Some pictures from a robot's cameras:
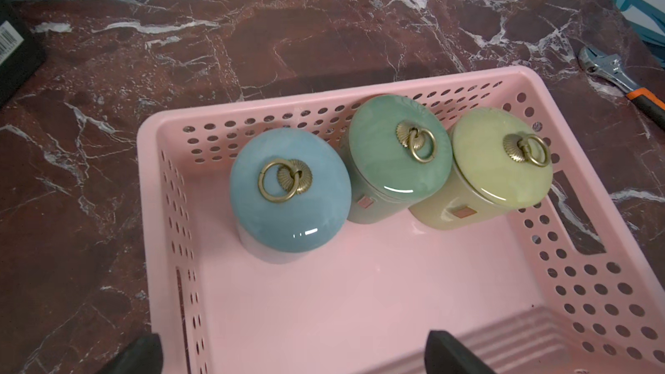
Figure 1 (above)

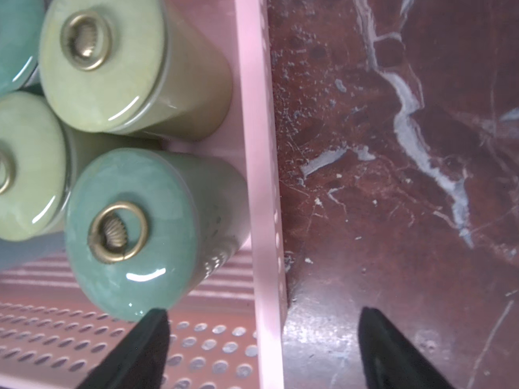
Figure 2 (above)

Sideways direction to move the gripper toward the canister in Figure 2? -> left
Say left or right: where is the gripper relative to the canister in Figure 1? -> left
